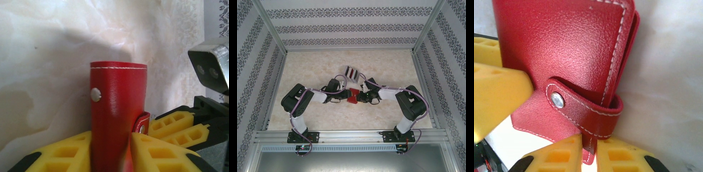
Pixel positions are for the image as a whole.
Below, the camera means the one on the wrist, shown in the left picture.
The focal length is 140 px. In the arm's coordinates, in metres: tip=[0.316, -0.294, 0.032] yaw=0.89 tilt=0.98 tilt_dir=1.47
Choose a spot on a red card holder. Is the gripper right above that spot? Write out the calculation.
Red card holder: pixel (118, 104)
Going straight down, the gripper lands at: (113, 138)
Offset right in the picture: about -0.015 m, ignoring height (the point only appears right of the landing spot because of the viewpoint)
Offset up in the picture: about 0.025 m
Picture right, in the arm's axes = (cos(yaw), sin(yaw)) = (cos(0.89), sin(0.89)) = (0.629, 0.777)
Picture up, in the arm's axes = (-sin(yaw), cos(yaw)) = (-0.777, 0.629)
Move = offset right * picture right + offset up * picture up = -0.015 * (0.629, 0.777) + 0.025 * (-0.777, 0.629) = (-0.029, 0.004) m
Target = tip + move = (0.316, -0.294) + (-0.029, 0.004) = (0.287, -0.290) m
Distance to move = sqrt((-0.029)^2 + 0.004^2) = 0.029 m
Lined up (within 0.02 m)? 0.029 >= 0.02, so no
